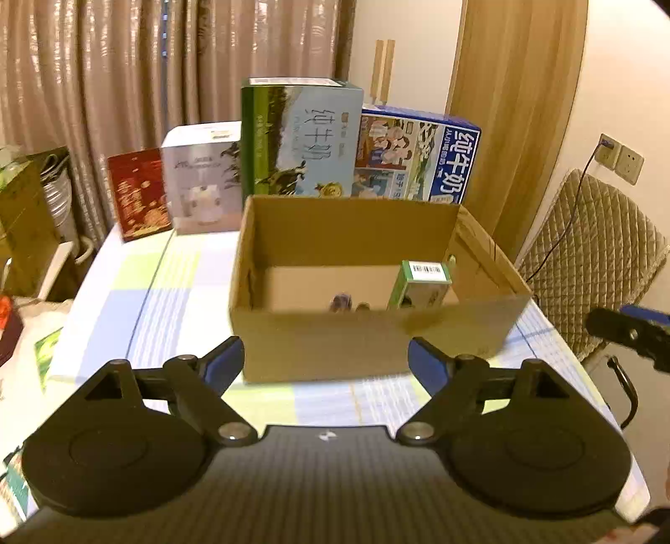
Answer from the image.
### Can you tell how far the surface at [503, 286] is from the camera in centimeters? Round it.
36

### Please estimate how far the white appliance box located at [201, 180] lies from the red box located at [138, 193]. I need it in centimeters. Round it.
12

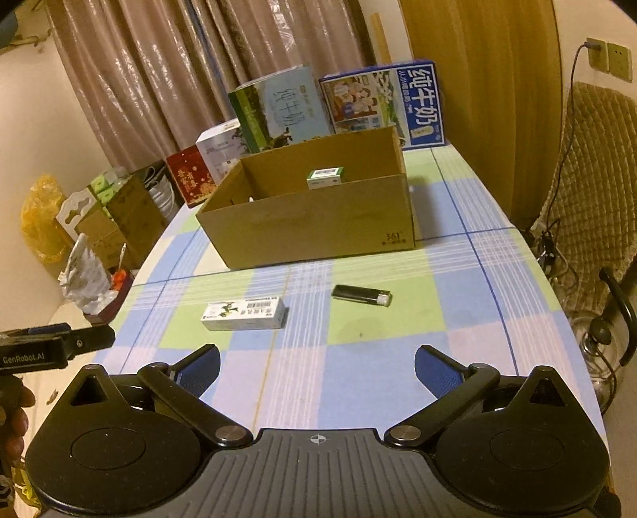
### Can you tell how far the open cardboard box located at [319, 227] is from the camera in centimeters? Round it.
43

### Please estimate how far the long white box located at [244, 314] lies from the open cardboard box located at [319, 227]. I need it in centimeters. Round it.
16

